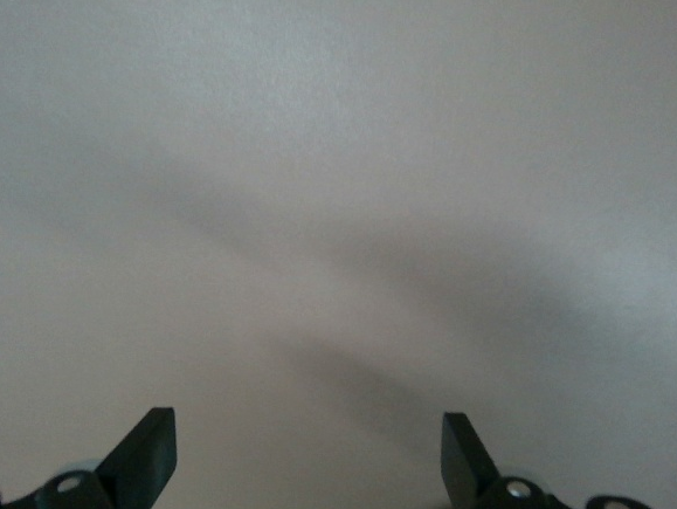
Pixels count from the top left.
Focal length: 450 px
Pixel [99, 420] appears at a camera distance of thirty-three centimetres.
Pixel [156, 460] appears at a camera distance of thirteen centimetres.
Pixel [229, 284] appears at a camera distance of thirty centimetres.
Pixel [570, 487] appears at a camera distance of thirty-one centimetres.
Pixel [456, 415] appears at a camera distance of fourteen centimetres.
Pixel [561, 297] appears at a camera distance of twenty-eight centimetres.
The distance between the camera and pixel [468, 263] comes out to twenty-nine centimetres.
